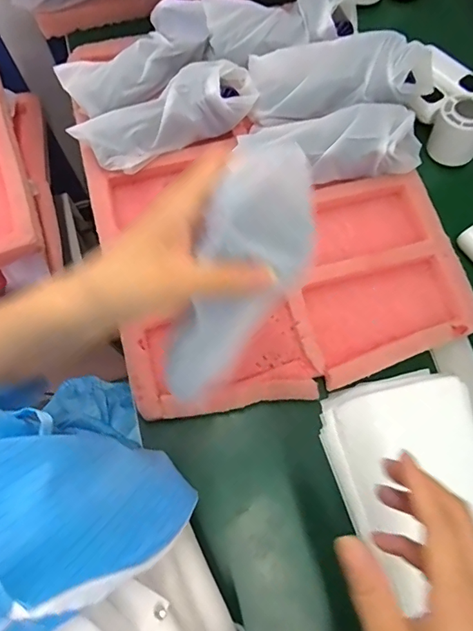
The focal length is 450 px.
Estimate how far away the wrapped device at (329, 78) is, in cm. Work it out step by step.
Endpoints: (254, 84), (431, 58)
Actual size ≈ 18.4 cm
Size in pixels = √((431 - 254)² + (84 - 58)²) = 179 px
Distance = focal length · actual size / size in pixels = 450 · 18.4 / 179 = 46.3 cm
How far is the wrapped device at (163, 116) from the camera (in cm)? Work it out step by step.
Endpoints: (96, 158), (249, 77)
Actual size ≈ 17.7 cm
Size in pixels = √((249 - 96)² + (158 - 77)²) = 173 px
Distance = focal length · actual size / size in pixels = 450 · 17.7 / 173 = 46.0 cm
